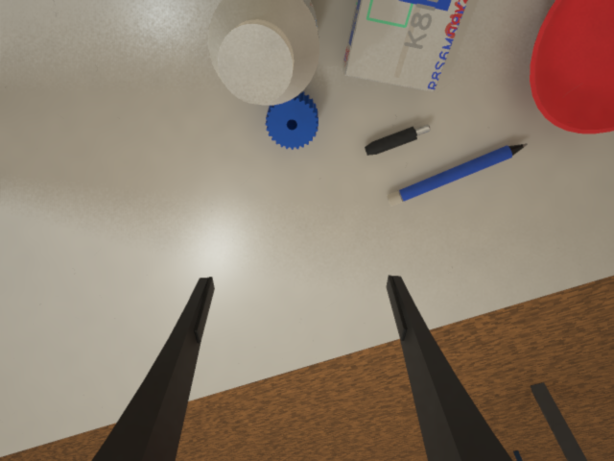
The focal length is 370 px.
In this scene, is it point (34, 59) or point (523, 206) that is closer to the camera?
point (34, 59)

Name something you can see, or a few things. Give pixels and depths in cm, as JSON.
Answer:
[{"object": "bottle", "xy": [264, 48], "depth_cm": 14.3}, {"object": "gear", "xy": [291, 129], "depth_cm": 26.0}, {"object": "box", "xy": [402, 40], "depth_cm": 22.4}, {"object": "pen", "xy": [454, 174], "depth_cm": 29.1}, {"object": "plug", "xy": [395, 139], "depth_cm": 27.4}]

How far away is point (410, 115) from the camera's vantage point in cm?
27.4

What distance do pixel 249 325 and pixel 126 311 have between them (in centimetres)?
13.6

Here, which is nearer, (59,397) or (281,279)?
(281,279)

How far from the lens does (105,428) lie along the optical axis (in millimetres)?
2338

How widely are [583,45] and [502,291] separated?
234 millimetres

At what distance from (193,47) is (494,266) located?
32.7 cm

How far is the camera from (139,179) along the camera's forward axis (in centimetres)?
30.6

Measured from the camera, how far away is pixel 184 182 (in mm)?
308

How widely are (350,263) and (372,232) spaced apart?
0.042 m

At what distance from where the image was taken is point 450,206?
32.1 cm

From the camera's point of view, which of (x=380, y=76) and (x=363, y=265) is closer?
(x=380, y=76)

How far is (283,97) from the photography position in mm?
181

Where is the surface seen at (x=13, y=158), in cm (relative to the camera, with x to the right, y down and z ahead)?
(-23.7, -5.8, 29.6)

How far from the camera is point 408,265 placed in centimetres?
36.2

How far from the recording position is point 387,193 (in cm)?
31.3

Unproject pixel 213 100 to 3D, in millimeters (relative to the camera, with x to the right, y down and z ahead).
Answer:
(-68, -95, 268)
